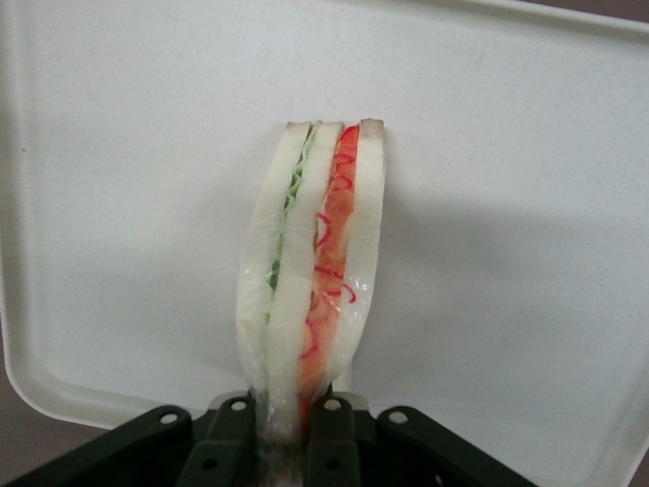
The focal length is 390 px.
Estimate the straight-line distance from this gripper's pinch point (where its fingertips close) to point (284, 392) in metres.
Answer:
0.040

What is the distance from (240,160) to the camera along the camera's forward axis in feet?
0.664

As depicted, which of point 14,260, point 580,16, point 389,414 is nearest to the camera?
point 389,414

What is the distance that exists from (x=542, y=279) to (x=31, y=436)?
1.118ft

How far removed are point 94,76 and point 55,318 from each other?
14.4 centimetres

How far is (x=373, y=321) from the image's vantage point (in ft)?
0.731

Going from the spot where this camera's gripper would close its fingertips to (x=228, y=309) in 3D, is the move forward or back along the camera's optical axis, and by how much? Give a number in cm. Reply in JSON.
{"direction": "forward", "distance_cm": 6.4}

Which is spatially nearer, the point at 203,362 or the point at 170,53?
the point at 170,53

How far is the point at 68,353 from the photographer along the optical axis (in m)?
0.245

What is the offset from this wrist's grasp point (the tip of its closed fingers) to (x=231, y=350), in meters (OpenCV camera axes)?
(-0.045, 0.009, 0.072)

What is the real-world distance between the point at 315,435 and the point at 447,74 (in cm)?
16.5

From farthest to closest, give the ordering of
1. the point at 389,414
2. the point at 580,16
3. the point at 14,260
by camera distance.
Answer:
1. the point at 14,260
2. the point at 580,16
3. the point at 389,414

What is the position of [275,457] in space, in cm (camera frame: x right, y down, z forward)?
(-1.6, 6.4, 12.0)

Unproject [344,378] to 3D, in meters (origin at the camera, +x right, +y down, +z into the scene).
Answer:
(0.006, 0.044, 0.134)

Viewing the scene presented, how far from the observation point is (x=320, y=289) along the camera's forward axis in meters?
0.138

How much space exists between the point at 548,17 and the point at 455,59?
42 millimetres

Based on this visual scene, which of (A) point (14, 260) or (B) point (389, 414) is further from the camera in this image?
(A) point (14, 260)

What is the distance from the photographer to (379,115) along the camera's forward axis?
191mm

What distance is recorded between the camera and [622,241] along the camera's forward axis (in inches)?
7.91

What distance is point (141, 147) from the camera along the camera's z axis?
20.4 centimetres

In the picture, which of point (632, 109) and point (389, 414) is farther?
point (632, 109)

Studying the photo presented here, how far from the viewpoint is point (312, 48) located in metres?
0.185

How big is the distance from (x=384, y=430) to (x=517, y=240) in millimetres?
140

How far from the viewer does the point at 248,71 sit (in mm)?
190

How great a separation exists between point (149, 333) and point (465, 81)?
0.729 ft

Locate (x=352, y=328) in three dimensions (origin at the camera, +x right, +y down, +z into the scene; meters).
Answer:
(0.009, 0.027, 0.135)

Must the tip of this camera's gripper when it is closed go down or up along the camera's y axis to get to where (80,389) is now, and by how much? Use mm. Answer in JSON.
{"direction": "down", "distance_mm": 38}
